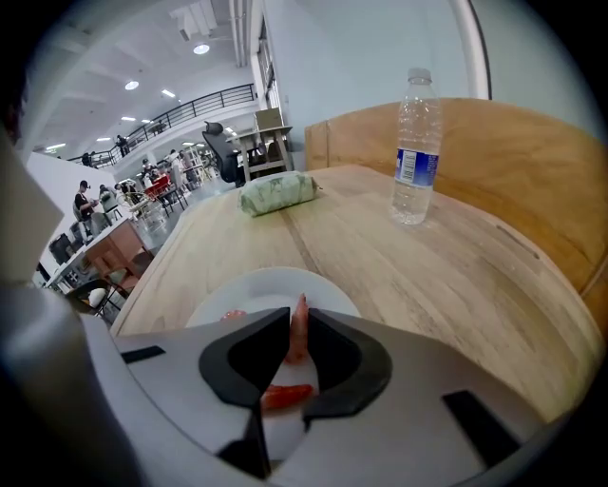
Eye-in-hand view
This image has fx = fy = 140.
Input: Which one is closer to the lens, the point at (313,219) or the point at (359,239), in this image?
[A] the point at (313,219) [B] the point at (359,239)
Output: B
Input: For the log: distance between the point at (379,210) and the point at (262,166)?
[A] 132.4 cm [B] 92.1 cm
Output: A
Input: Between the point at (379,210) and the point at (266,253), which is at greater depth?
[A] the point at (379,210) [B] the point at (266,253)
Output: A
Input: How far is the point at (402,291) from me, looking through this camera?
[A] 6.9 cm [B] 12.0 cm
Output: B
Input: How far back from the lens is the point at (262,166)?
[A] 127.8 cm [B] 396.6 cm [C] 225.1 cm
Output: A
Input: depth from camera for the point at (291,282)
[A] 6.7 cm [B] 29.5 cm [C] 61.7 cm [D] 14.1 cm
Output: D
